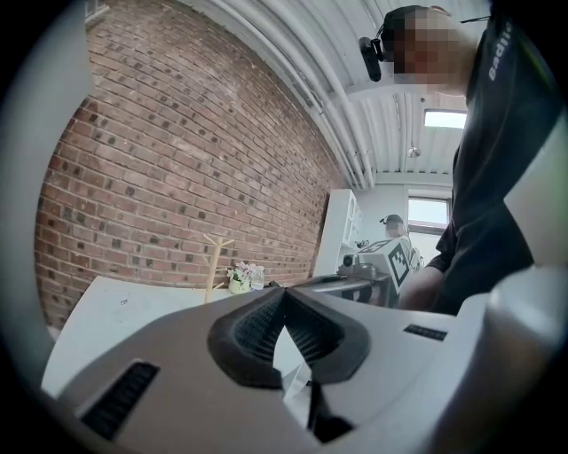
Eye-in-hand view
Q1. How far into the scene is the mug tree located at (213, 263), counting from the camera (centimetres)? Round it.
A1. That's 45 centimetres.

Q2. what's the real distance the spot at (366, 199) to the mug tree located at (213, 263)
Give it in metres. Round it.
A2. It comes to 3.01 metres.

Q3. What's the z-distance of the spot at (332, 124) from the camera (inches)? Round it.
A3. Somewhere near 55 inches.

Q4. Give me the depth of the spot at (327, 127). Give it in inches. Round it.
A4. 55 inches or so.

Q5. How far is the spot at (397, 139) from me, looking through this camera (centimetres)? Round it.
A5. I'd say 158 centimetres.

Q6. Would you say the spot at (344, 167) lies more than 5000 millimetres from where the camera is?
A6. No.

